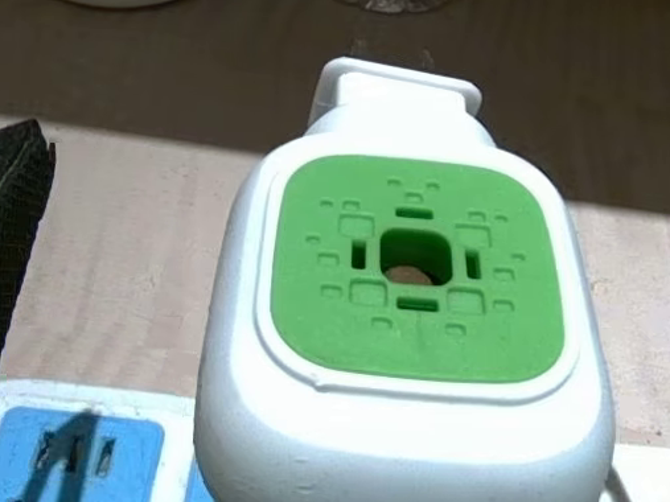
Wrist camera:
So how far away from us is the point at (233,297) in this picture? About 99 mm.
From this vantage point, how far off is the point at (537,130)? About 285 mm.
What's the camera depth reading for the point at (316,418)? About 89 mm.
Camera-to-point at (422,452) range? About 89 mm.
